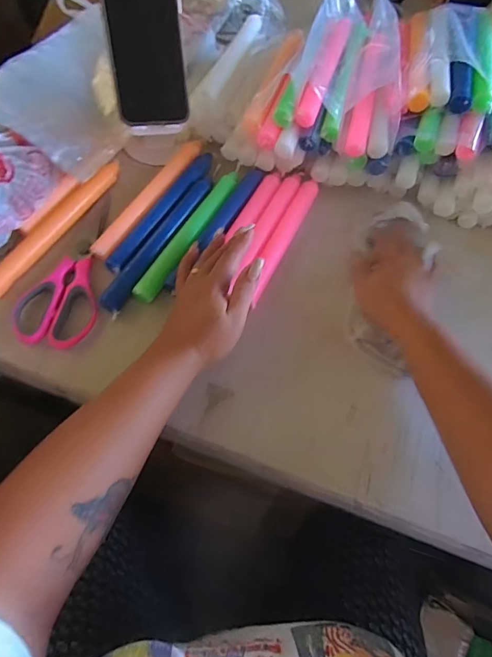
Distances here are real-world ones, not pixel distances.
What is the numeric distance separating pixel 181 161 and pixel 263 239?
0.521 feet

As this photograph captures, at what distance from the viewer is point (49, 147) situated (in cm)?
45.8

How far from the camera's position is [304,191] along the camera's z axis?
50.7 cm

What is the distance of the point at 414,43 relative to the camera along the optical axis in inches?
20.65

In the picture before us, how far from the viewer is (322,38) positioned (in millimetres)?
491

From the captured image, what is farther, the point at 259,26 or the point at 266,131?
the point at 259,26

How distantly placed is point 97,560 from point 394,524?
0.348 metres

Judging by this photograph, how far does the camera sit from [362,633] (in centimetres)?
26.7

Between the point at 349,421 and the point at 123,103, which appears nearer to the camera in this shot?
the point at 349,421

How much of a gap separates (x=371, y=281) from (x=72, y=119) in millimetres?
402

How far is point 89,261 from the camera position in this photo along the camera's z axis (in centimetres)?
45.3

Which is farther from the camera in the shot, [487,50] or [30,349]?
[487,50]

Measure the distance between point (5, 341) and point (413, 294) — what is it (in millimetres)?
415

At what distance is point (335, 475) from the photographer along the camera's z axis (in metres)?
0.377

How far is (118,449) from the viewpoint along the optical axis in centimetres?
32.2

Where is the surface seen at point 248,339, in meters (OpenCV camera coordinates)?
(0.002, 0.011, 0.422)

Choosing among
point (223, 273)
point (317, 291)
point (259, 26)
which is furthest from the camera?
point (259, 26)

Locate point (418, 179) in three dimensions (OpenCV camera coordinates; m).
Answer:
(0.213, -0.185, 0.495)

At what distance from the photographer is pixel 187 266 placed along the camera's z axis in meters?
0.425

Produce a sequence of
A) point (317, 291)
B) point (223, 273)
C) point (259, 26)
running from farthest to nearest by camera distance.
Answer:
point (259, 26) → point (317, 291) → point (223, 273)

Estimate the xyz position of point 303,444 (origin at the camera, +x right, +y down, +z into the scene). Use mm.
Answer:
(55, 110, 391)

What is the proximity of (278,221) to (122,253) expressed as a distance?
182 millimetres

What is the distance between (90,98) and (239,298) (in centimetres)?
36.1
